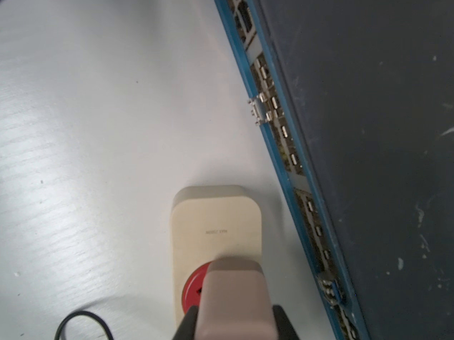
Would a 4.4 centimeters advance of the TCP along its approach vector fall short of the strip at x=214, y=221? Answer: no
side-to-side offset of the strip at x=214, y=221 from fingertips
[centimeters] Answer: left by 1.0 centimeters
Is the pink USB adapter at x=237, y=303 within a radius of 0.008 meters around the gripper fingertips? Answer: no
